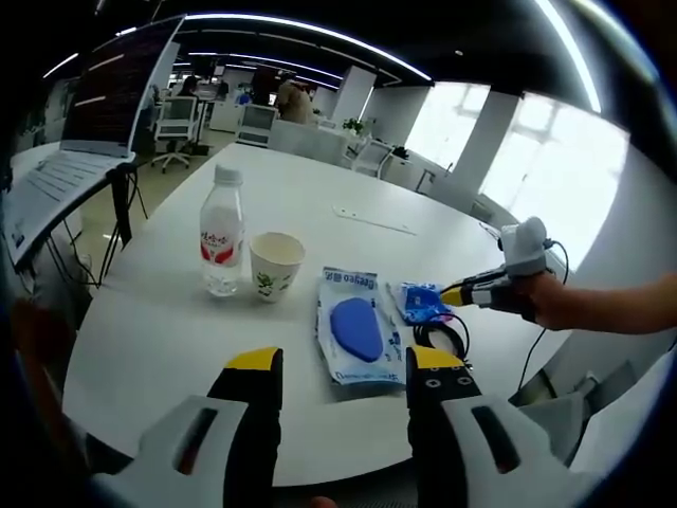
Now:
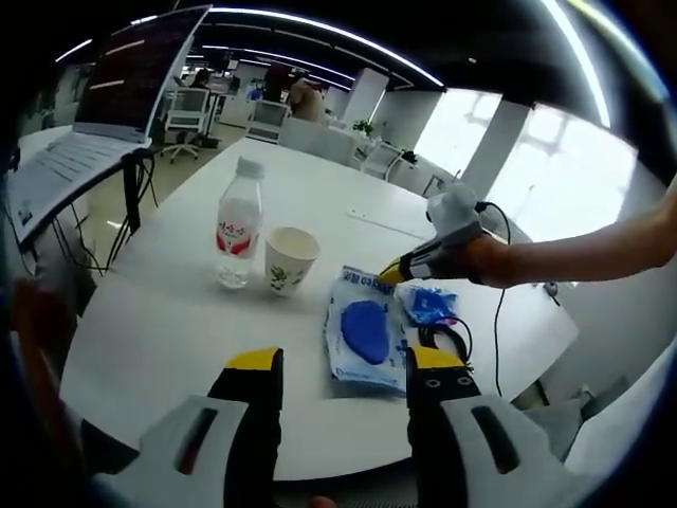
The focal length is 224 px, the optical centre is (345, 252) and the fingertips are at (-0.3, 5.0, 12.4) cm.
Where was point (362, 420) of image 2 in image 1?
[359, 419]
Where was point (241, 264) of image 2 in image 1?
[227, 272]
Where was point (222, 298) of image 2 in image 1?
[212, 307]
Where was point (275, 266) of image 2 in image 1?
[260, 272]
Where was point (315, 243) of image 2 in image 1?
[300, 247]
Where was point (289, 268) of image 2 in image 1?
[274, 274]
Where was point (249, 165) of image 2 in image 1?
[226, 173]
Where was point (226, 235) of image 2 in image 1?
[209, 245]
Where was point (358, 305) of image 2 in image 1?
[345, 303]
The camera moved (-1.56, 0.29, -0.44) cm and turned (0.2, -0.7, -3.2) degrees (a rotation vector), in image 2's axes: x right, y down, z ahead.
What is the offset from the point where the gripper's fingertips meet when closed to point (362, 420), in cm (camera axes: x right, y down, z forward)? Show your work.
Same point in image 1: (359, 419)
Lens distortion: too large to triangulate
Depth by eye ~ 20.5 cm
Right of the camera ~ 1.9 cm
Down from the camera ~ 19.3 cm
From the fingertips = (right, down, depth) - fingertips = (1.9, 19.3, 20.5) - (-0.3, 5.0, 12.4) = (2.2, 14.3, 8.1) cm
If I closed now, would that point be between the fingertips? no
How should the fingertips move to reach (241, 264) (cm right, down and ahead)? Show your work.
Same point in image 1: (227, 272)
Lens distortion: too large to triangulate
Depth by eye ~ 25.7 cm
Right of the camera ~ -12.8 cm
Down from the camera ~ 1.4 cm
From the fingertips = (right, down, depth) - fingertips = (-12.8, 1.4, 25.7) - (-0.3, 5.0, 12.4) = (-12.5, -3.6, 13.3) cm
If I closed now, would that point be between the fingertips? no
